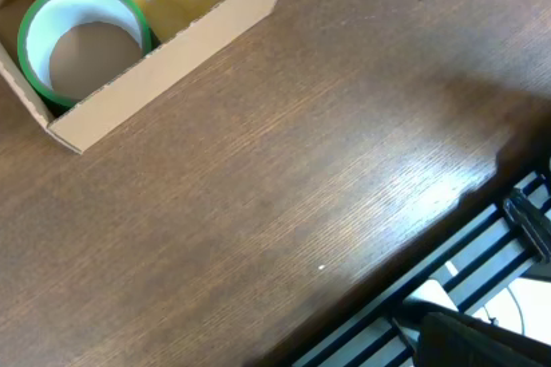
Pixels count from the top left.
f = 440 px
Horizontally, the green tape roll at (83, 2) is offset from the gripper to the left.
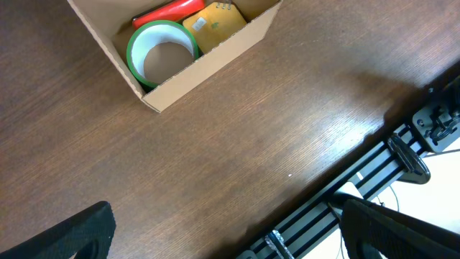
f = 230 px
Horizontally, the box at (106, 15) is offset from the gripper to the left.
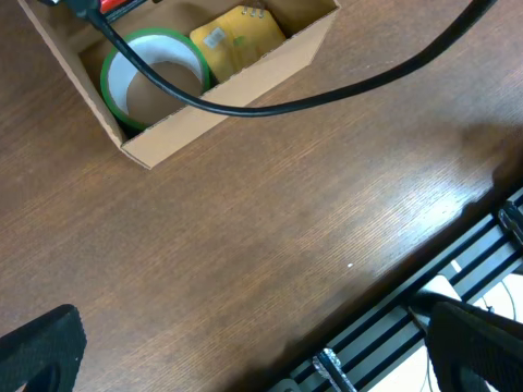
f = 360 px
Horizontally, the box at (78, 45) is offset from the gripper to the left.
